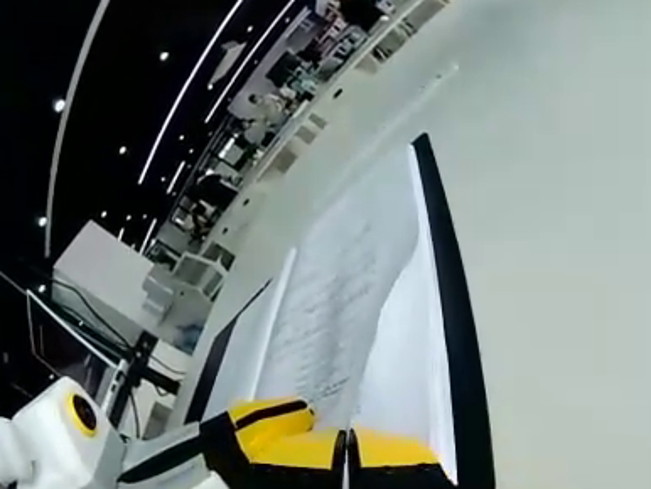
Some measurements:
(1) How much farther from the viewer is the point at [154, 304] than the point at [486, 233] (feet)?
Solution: Estimated 12.1 feet.
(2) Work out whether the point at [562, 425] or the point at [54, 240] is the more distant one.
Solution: It's the point at [54, 240].
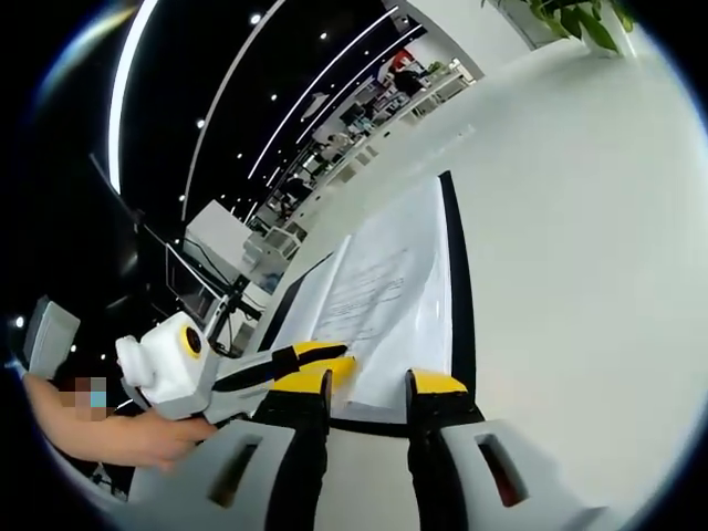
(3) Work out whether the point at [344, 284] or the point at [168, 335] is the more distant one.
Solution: It's the point at [344, 284].
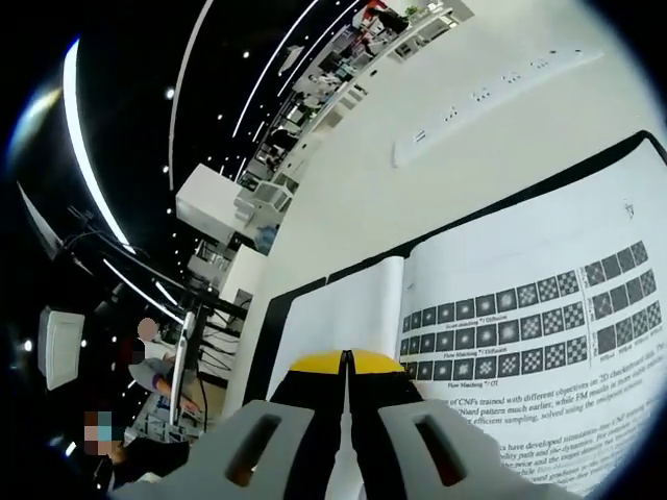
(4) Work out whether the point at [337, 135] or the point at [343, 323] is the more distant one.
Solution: It's the point at [337, 135].
